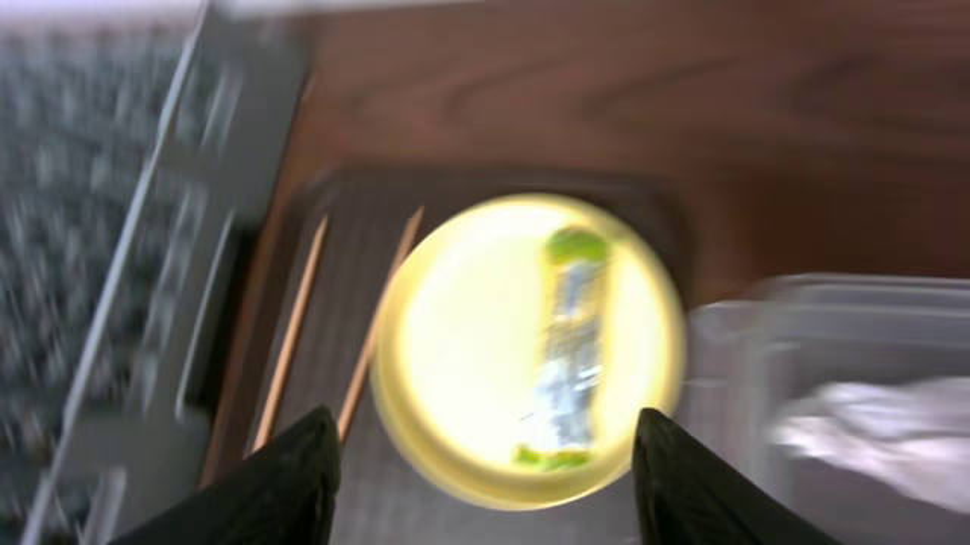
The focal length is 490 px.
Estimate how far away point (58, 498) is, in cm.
27.9
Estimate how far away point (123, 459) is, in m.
0.310
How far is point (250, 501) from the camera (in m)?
0.070
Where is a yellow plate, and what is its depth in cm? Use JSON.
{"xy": [459, 348], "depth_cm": 32.8}
